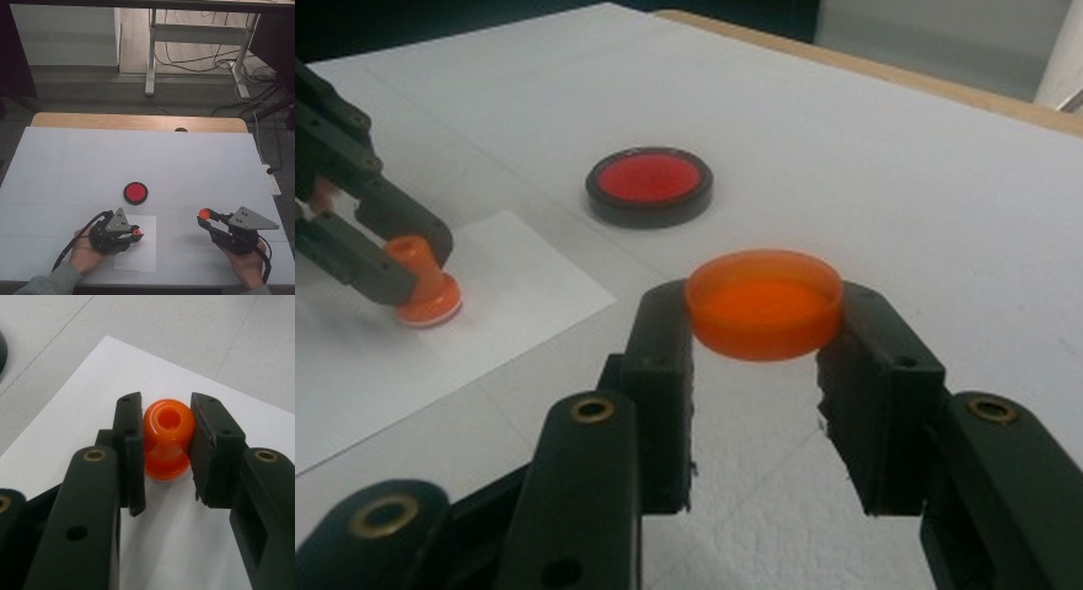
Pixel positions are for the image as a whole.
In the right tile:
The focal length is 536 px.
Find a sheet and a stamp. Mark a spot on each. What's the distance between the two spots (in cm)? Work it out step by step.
Sheet: pixel (337, 357), depth ≈ 20.8 cm
Stamp: pixel (421, 289), depth ≈ 21.1 cm
Offset across the image ≈ 4.2 cm
Depth offset = 21.1 - 20.8 = 0.3 cm
Total distance = √(offset across the image² + depth offset²) = √(4.2² + 0.3²) = 4.2 cm
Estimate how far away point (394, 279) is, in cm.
19.7
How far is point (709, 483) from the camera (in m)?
0.17
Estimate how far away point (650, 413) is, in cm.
7.4
